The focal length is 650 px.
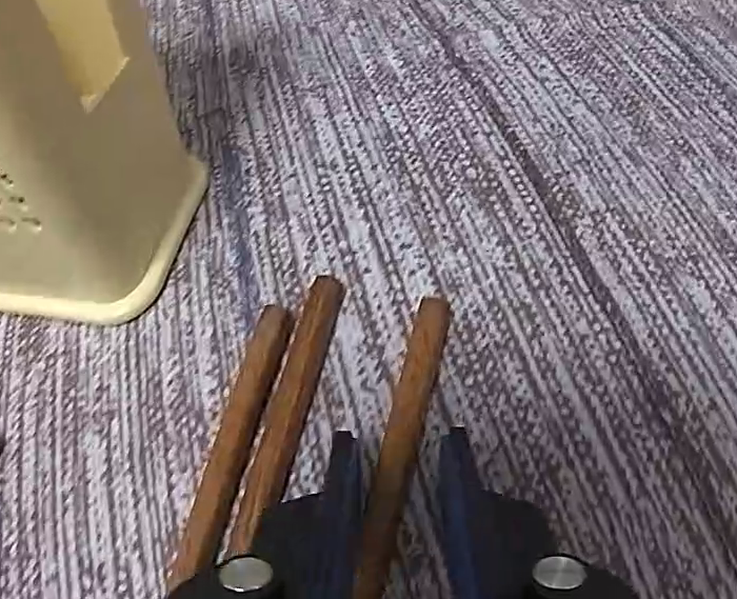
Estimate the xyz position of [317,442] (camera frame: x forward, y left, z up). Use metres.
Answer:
(0.136, 0.011, -0.030)

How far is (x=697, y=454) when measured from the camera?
0.121 metres

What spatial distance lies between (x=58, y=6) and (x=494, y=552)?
0.136 metres

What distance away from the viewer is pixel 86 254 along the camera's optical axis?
147 millimetres

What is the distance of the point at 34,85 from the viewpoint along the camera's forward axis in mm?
113

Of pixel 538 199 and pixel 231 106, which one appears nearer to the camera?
pixel 538 199

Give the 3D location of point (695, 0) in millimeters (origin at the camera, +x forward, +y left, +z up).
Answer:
(223, -134, 124)

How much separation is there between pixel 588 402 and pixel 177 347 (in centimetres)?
9.7

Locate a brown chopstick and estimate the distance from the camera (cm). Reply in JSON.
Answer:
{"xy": [414, 387], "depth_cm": 13.8}

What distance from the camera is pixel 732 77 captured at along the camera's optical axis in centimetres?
19.2

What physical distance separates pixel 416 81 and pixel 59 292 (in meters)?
0.129

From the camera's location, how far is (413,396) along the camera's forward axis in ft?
0.449

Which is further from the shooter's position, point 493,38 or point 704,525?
point 493,38

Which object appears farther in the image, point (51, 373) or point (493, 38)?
point (493, 38)

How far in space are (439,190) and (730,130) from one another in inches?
3.79

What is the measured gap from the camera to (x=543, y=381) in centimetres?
13.6

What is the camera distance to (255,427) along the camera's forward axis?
5.45 inches

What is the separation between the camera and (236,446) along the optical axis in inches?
5.29
